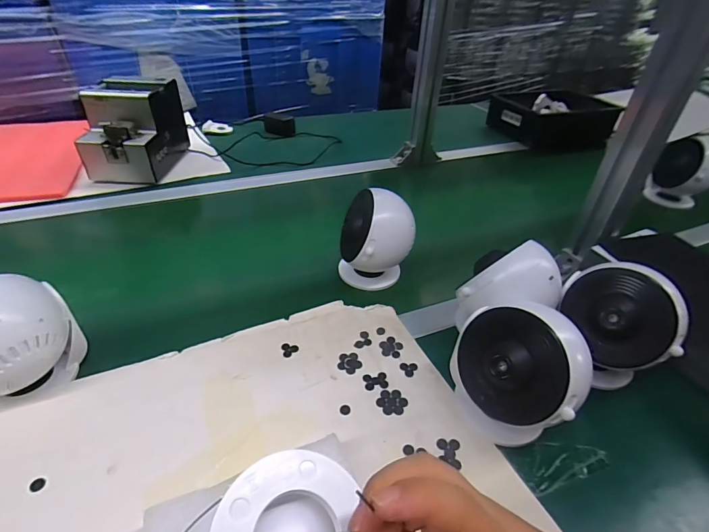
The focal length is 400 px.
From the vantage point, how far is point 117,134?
69.8 centimetres

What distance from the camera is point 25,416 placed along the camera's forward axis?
361mm

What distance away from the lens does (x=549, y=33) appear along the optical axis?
152.0 cm

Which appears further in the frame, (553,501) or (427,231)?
(427,231)

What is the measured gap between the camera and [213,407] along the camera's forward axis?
1.250 ft

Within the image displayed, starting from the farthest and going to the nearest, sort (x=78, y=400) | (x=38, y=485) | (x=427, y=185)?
(x=427, y=185) → (x=78, y=400) → (x=38, y=485)

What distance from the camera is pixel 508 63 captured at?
1.510 metres

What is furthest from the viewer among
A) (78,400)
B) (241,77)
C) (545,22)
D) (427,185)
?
(427,185)

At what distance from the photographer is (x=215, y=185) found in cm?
78.8

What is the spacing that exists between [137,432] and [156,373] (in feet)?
0.206

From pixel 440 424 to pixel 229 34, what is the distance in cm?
106.5

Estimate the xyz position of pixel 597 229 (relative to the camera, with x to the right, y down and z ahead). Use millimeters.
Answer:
(320, -48, 524)

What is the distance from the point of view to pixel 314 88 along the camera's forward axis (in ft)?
3.950

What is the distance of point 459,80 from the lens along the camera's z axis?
1.443m

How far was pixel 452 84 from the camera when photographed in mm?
1441

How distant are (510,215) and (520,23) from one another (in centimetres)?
71.0

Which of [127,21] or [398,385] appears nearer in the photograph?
[398,385]

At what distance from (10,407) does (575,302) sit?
56.2cm

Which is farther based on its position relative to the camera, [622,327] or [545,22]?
[545,22]

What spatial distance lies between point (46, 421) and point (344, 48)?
114.1cm

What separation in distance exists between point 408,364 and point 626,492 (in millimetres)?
218

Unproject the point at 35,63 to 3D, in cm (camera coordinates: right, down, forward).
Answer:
(-72.5, -46.1, 90.7)

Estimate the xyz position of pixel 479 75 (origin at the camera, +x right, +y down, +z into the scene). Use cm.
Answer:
(45.8, -70.1, 146.7)
